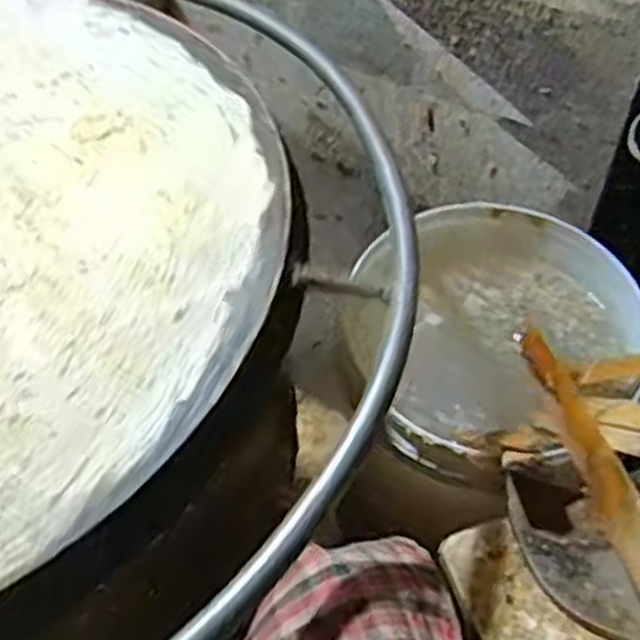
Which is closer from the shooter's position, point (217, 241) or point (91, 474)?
point (91, 474)

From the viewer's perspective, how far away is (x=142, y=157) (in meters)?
0.68

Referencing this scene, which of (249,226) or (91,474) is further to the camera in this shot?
(249,226)

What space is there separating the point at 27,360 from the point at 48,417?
4.9 cm

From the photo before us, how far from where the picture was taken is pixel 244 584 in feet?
1.62

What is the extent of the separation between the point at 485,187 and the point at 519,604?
0.54 m

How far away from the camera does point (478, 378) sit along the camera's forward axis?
2.877 feet

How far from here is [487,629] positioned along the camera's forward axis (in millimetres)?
643

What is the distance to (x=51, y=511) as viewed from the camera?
0.51 meters

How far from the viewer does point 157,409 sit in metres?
0.55

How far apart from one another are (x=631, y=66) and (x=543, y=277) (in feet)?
0.73

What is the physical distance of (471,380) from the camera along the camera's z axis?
34.58 inches

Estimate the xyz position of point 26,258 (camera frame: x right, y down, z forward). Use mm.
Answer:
(-208, -44, 626)

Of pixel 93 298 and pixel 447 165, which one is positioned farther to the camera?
pixel 447 165

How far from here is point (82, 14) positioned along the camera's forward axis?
811 mm

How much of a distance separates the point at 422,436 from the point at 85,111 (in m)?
0.39

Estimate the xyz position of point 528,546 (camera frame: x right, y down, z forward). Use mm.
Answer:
(158, 171, 669)

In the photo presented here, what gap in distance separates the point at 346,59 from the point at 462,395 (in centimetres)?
41.8

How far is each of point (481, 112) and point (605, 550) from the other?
1.702 feet

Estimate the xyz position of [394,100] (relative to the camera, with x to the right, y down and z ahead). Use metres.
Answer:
(0.089, -0.261, 1.037)

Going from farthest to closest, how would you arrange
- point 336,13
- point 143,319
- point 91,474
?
point 336,13 > point 143,319 > point 91,474

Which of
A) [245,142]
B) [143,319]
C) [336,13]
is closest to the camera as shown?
[143,319]

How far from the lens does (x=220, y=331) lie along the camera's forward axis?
584 millimetres
